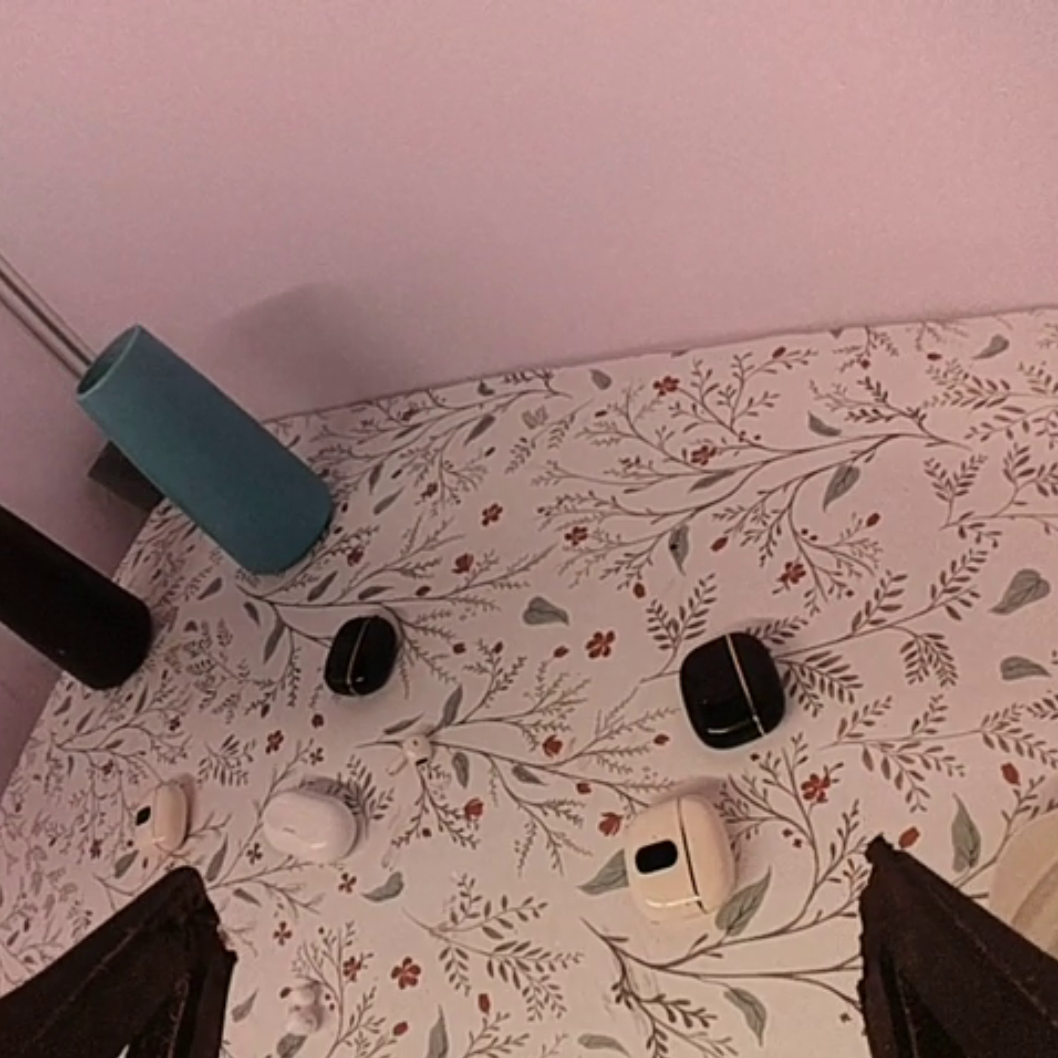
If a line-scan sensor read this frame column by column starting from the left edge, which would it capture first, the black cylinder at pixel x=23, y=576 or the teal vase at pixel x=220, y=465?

The black cylinder

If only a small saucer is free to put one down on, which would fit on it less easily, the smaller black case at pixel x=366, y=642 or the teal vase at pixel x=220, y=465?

The teal vase

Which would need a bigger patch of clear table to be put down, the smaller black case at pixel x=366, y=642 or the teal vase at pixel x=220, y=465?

The teal vase

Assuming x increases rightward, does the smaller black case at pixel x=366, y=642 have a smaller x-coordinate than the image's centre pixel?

Yes

